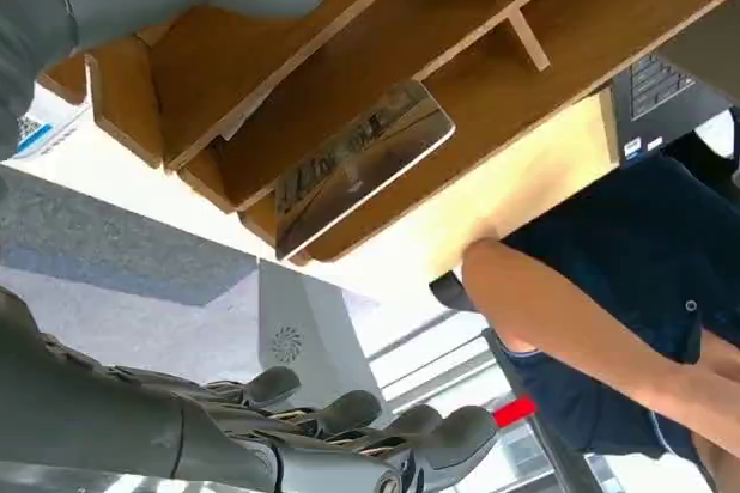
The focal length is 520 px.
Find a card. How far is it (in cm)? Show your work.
Position in the image: (363, 164)
Edge pixels: (276, 222), (436, 100)
Apparent span = sqrt((436 - 276)**2 + (222 - 100)**2) = 201 px
Actual span ~ 5.4 cm
Distance from the camera = focal length * actual span / apparent span = 520 * 5.4 / 201 = 14.0 cm
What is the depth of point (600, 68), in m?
0.14
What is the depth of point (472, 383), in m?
3.94
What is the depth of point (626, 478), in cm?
313.1
